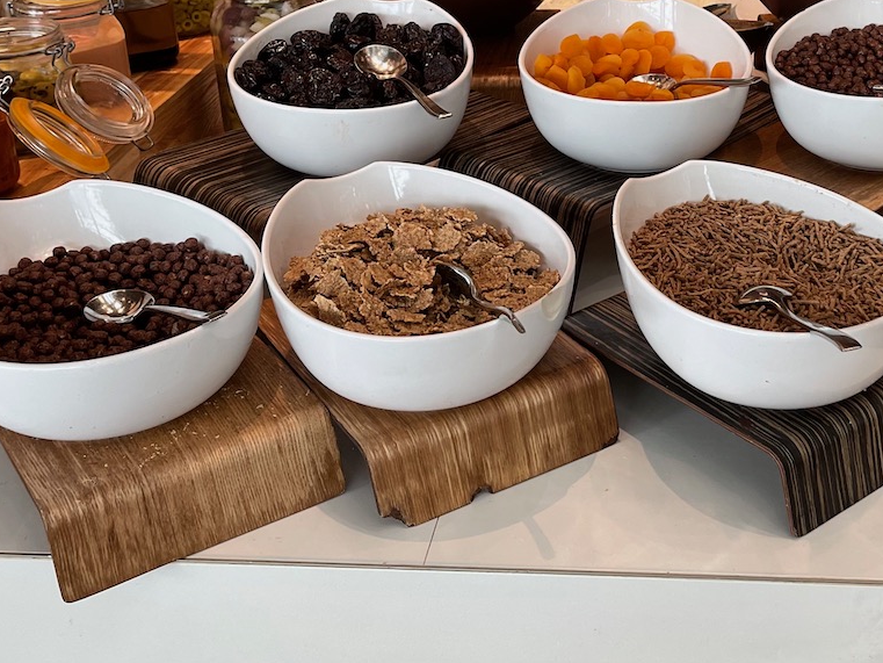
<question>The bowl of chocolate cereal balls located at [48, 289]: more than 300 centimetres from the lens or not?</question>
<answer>No</answer>
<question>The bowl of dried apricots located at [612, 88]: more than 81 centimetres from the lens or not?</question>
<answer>Yes</answer>
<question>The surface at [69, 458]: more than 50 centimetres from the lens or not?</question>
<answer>Yes</answer>
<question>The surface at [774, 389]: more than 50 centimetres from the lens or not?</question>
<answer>Yes</answer>
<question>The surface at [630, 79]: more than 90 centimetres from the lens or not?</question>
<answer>Yes</answer>
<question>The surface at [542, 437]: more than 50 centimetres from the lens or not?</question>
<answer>Yes</answer>
